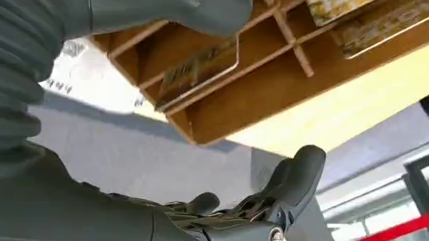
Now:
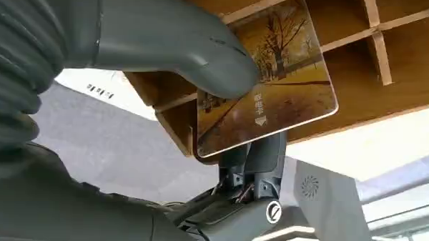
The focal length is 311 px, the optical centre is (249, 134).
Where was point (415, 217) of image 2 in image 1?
[365, 201]
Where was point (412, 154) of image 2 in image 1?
[346, 133]
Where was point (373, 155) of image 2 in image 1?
[313, 136]
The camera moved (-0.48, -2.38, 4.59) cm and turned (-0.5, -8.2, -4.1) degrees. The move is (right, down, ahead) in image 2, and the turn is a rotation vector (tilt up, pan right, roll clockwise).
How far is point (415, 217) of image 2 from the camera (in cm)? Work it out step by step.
In image 1: (365, 201)
Lens distortion: small
With the camera's turn undone = (365, 201) rotated by (0.5, 8.2, 4.1) degrees = (413, 213)
Parallax in y = 213 - 217 = -4 px, too small to triangulate
Depth: about 344.0 cm
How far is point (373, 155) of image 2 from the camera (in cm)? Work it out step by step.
In image 1: (313, 136)
Lens distortion: small
With the camera's turn undone = (313, 136) rotated by (0.5, 8.2, 4.1) degrees = (361, 140)
Parallax in y = 140 - 155 = -15 px
Pixels from centre = 140 - 134 = 6 px
Depth = (focal length * move down - pixels from centre * move ahead) / parallax = (311 * (-2.38) - 6 * 4.59) / (-15) = (-740.18 - 27.54) / (-15) = -767.72 / (-15) = 51.2 cm
